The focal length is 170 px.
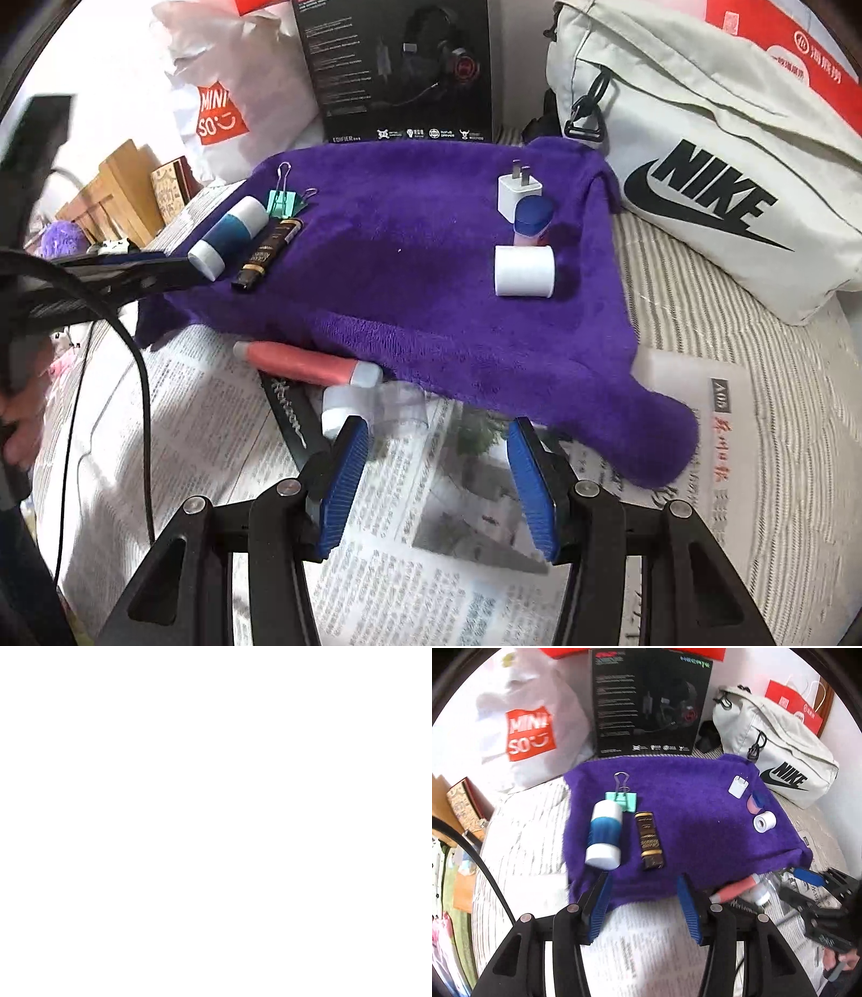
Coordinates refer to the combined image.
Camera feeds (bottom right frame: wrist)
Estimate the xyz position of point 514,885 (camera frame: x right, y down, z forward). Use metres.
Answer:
(-0.168, 0.066, 0.156)

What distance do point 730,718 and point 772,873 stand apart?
0.310 m

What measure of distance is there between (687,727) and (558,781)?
274mm

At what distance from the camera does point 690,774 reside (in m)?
0.269

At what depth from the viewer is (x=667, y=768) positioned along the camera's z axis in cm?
26.0

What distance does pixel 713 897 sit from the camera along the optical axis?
5.79 inches

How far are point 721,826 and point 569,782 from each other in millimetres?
236

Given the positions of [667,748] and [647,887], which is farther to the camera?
[667,748]

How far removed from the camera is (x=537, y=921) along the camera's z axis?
6.5cm

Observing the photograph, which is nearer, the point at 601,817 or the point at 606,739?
the point at 601,817

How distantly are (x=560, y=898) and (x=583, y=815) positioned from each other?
0.341 ft

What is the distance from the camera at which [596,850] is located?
0.509 feet

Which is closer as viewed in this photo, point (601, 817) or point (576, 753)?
point (601, 817)

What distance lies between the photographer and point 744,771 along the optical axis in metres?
0.270

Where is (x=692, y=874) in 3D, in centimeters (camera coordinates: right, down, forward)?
(5.5, 4.6, 18.1)

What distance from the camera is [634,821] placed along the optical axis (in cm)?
21.6

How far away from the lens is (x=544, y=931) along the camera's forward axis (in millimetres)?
61
